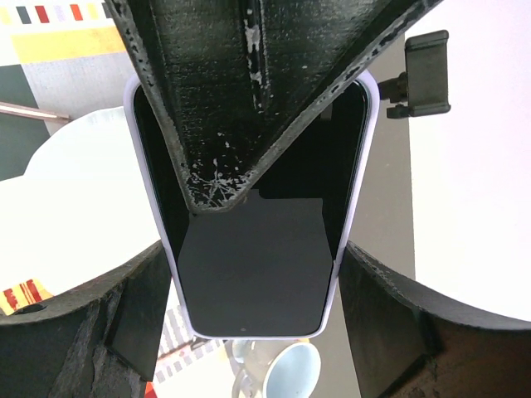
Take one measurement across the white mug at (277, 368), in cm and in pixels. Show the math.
True size ≈ 9.8 cm
Endpoints: (241, 368), (319, 368)
Size in pixels = 319 − 241 = 78 px
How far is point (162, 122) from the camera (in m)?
0.08
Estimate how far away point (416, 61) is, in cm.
30.6
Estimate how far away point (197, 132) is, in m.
0.08
